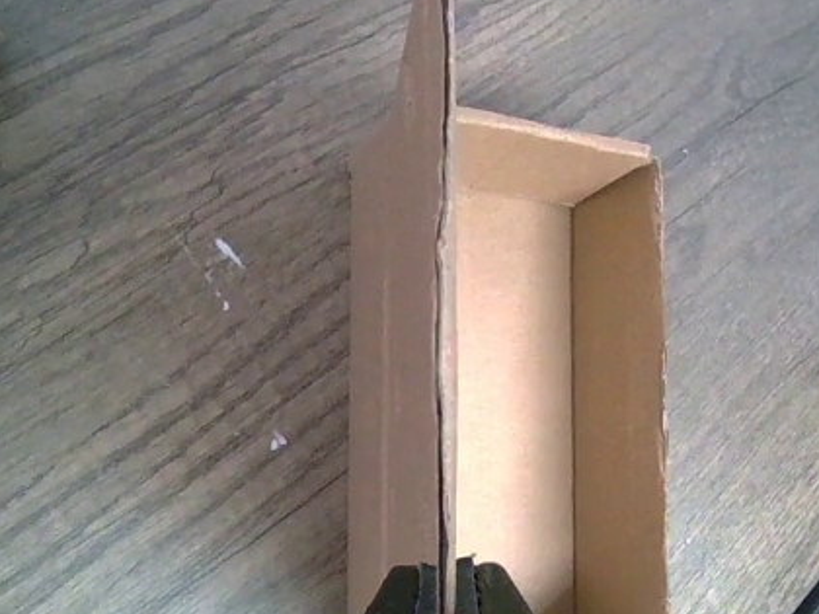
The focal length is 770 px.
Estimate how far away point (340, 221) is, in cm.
26.5
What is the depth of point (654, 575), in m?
0.25
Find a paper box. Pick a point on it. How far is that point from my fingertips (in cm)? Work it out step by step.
Where the fingertips would meet: at (447, 608), depth ≈ 9.5 cm
Paper box: at (506, 445), depth ≈ 27.6 cm
Forward = object depth - fingertip depth = 27.6 - 9.5 = 18.1 cm
Right of the fingertips ≈ 2.2 cm
Down from the fingertips ≈ 0.7 cm
Total distance = √(forward² + right² + down²) = √(18.1² + 2.2² + 0.7²) = 18.2 cm
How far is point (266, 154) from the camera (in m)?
0.26
